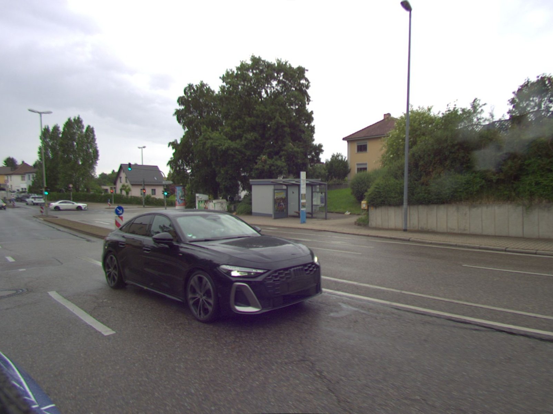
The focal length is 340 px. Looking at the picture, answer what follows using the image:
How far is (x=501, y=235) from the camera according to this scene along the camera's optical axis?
13109 millimetres

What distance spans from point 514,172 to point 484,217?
6.68 ft

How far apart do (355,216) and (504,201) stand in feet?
47.8

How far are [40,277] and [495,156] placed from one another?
15.4 m

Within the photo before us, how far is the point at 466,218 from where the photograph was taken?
14241 mm

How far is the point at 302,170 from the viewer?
1430 inches

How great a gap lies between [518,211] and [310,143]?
25497 mm

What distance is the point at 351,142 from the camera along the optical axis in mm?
47105

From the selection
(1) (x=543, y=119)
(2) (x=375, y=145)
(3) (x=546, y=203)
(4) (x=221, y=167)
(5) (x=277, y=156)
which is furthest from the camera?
(2) (x=375, y=145)

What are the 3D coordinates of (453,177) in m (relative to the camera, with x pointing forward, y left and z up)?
(14.79, -7.81, 1.28)

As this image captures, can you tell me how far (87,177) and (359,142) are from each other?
55.3m

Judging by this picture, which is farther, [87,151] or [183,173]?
[87,151]

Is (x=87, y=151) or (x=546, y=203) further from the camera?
(x=87, y=151)

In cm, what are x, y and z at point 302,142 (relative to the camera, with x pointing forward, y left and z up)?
(3608, -273, 658)

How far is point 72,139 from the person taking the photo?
7261 centimetres

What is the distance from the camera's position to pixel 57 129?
252ft

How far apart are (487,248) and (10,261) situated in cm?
1514

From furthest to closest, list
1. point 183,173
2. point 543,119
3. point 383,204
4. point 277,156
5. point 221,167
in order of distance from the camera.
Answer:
point 183,173 > point 221,167 > point 277,156 > point 383,204 > point 543,119

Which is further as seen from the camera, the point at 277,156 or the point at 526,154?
the point at 277,156

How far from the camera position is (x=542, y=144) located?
468 inches

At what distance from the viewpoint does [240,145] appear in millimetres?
38217

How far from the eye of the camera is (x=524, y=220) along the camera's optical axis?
12.4 meters

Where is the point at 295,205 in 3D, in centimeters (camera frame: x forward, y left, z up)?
(2944, -166, 14)
